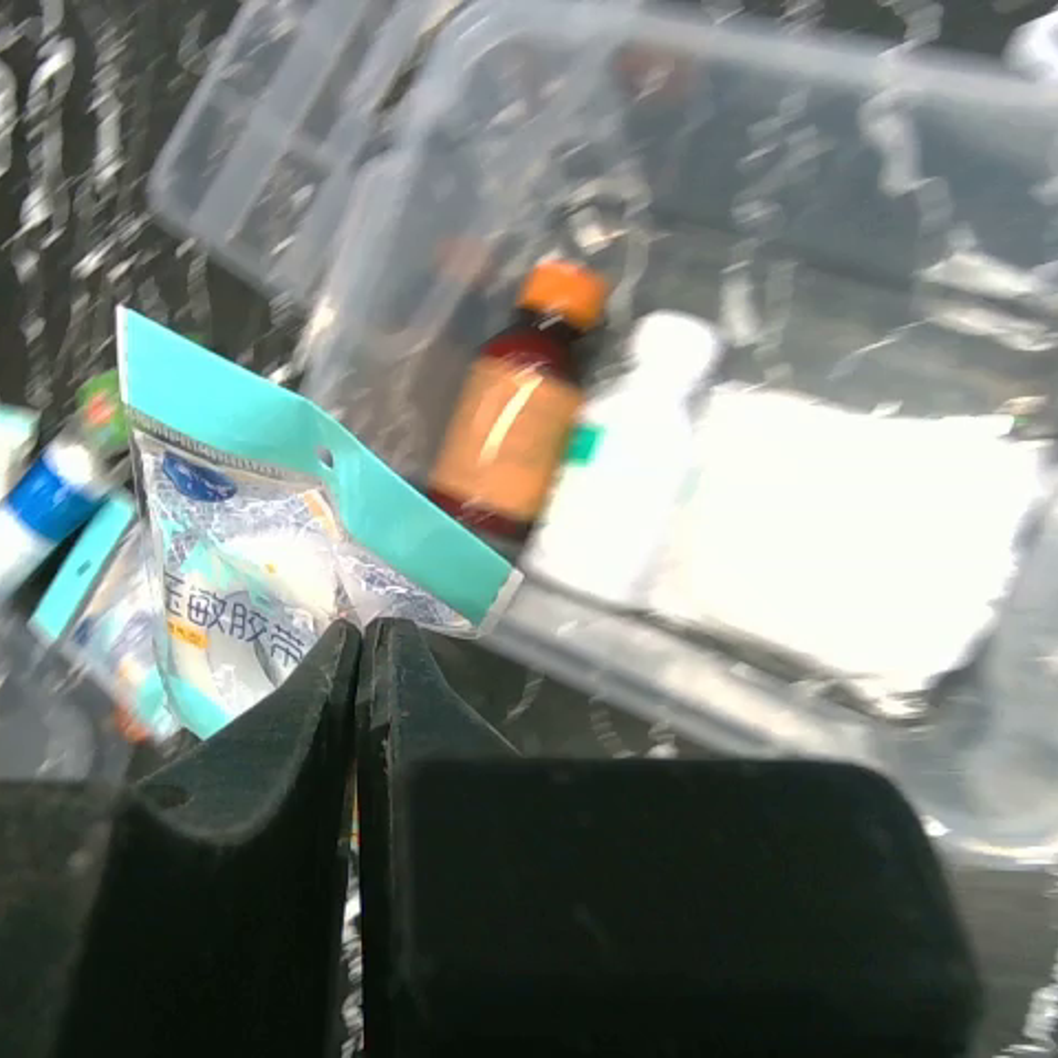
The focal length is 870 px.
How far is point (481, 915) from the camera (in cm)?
3.2
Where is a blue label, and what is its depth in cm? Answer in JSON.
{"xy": [201, 483], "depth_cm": 15.5}
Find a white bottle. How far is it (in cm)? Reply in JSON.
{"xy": [622, 474], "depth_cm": 29.1}
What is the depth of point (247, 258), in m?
0.396
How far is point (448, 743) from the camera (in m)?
0.088
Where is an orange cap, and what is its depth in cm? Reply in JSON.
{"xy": [569, 292], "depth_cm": 30.7}
